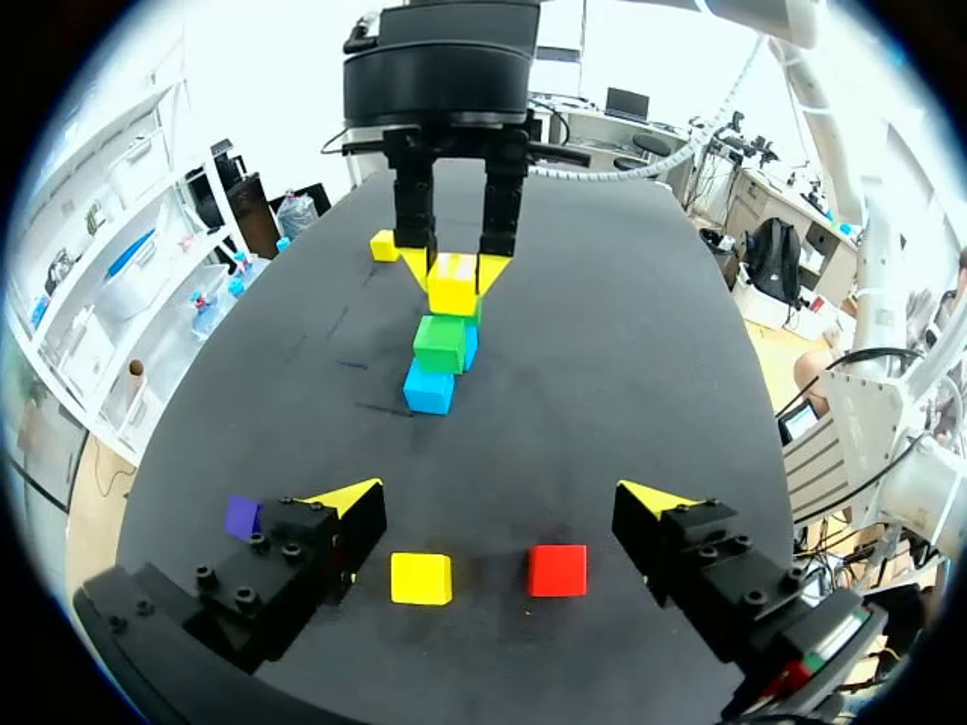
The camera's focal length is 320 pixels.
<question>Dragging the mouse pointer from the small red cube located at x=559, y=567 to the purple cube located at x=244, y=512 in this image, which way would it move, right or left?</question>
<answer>Left.</answer>
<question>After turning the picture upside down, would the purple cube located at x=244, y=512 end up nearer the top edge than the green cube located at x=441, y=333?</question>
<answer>Yes.</answer>
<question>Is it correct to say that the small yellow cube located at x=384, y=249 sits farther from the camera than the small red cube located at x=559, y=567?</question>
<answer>Yes.</answer>
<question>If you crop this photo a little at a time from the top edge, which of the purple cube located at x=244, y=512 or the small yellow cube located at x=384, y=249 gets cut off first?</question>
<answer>The small yellow cube.</answer>
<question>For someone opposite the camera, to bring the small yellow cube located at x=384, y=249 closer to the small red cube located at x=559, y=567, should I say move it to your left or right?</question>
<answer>Left.</answer>
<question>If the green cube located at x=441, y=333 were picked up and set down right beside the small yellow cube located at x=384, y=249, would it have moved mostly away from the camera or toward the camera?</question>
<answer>Away from the camera.</answer>
